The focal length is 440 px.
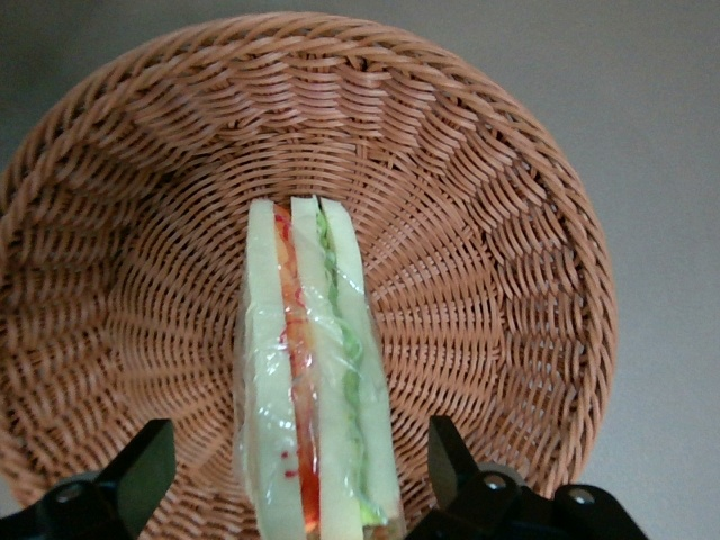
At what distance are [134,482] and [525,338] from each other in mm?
187

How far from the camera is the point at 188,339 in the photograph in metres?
0.235

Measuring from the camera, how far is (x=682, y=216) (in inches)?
9.83

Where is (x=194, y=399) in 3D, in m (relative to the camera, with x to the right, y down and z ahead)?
(-0.093, 0.068, 0.238)

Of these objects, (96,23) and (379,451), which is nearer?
(379,451)

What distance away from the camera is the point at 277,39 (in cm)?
18.3

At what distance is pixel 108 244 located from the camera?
0.748ft

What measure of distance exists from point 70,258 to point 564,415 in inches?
10.01

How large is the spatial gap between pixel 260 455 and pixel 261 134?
15.4cm

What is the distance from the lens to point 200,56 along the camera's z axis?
180mm

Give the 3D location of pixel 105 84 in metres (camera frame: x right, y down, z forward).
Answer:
(-0.106, -0.079, 0.179)

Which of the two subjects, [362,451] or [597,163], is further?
[597,163]

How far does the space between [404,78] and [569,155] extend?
4.36 inches

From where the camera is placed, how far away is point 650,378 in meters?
0.261

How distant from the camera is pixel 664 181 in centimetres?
24.7

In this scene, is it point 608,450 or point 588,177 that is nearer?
point 588,177

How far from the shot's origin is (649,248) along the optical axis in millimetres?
251

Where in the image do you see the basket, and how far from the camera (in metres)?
[496,282], 0.236 metres
